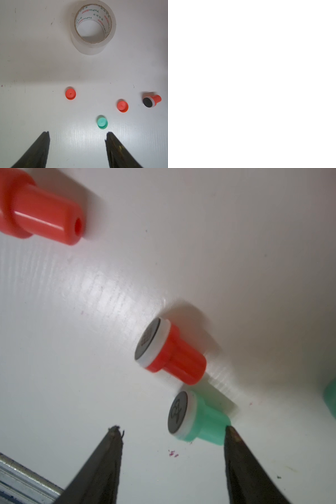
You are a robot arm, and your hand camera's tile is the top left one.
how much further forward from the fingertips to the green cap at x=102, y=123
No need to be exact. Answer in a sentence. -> The forward distance from the fingertips along the tool axis to the green cap at x=102, y=123 is 11 cm.
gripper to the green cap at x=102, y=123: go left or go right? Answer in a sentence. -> Measured against the claw, the green cap at x=102, y=123 lies right.
